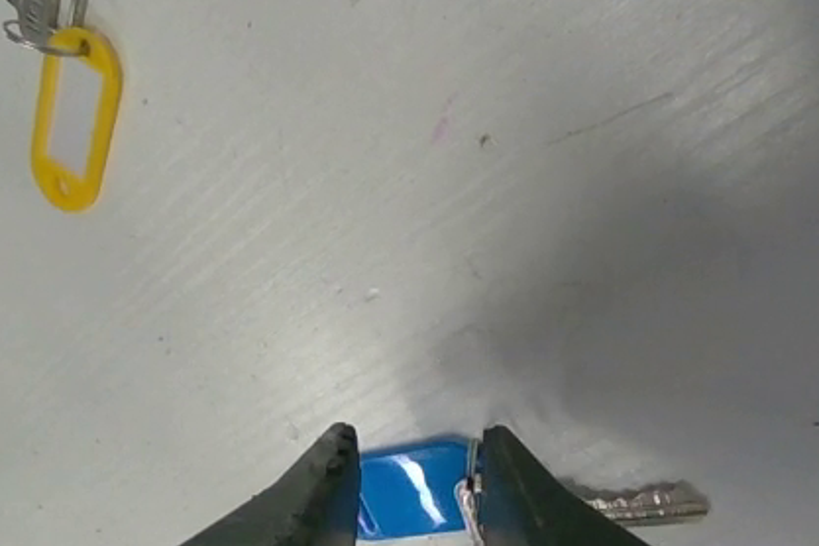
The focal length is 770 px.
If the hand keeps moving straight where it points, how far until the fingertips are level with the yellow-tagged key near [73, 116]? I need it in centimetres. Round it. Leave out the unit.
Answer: 9
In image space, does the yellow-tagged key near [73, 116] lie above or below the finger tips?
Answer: above
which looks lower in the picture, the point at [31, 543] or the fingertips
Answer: the point at [31, 543]
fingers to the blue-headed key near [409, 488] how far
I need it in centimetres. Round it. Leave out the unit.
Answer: 4
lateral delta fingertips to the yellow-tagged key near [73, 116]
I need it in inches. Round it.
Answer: left 4
